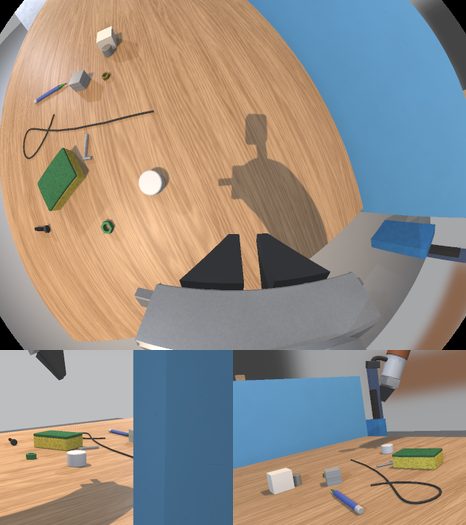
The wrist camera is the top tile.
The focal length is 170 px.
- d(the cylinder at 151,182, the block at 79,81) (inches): 10.1
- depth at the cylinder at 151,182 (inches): 8.6
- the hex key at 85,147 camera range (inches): 8.3
